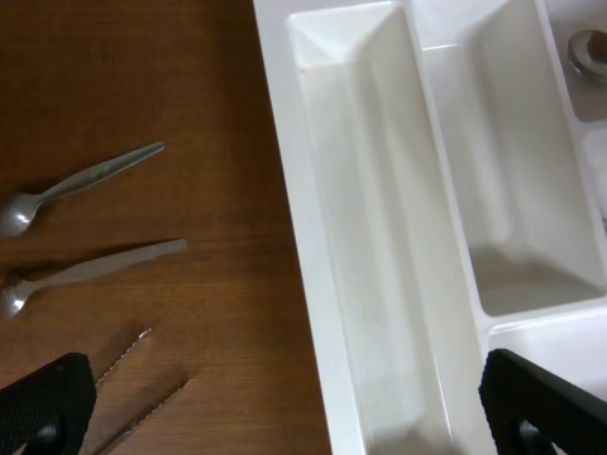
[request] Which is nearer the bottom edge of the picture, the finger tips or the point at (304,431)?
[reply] the point at (304,431)
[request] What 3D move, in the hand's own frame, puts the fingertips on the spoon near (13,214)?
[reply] left by 18.2 cm, then down by 3.7 cm, then forward by 17.3 cm
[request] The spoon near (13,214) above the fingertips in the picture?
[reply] yep
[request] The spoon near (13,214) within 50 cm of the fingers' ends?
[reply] yep
